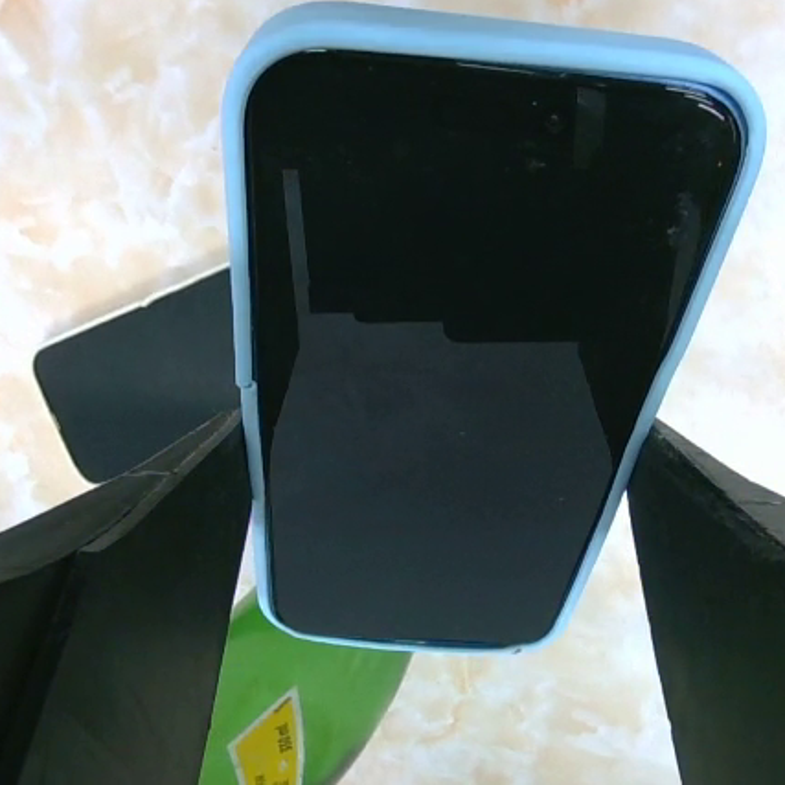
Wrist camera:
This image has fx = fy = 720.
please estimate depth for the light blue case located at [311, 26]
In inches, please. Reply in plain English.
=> The light blue case located at [311, 26] appears at a camera distance of 3.5 in.
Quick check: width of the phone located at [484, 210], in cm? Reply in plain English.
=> The physical width of the phone located at [484, 210] comes out to 7.3 cm.
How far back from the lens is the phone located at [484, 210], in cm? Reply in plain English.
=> The phone located at [484, 210] lies at roughly 10.3 cm from the camera.
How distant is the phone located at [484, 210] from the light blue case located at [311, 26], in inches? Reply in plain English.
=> A straight line from the light blue case located at [311, 26] to the phone located at [484, 210] would be 1.3 in long.
